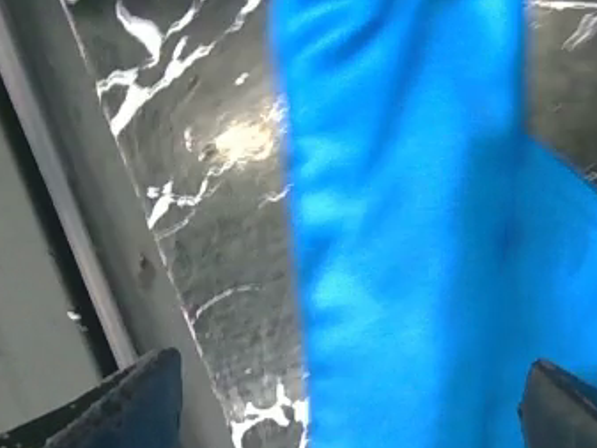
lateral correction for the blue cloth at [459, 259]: right
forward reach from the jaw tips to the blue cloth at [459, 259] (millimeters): 36
